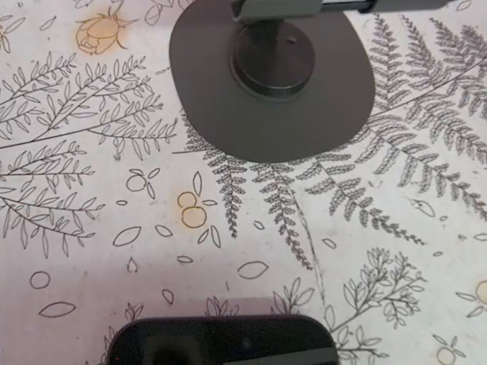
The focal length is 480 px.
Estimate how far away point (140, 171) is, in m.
0.171
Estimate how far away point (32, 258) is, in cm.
15.8
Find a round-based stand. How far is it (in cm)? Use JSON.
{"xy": [274, 85], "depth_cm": 18.2}
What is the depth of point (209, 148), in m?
0.176
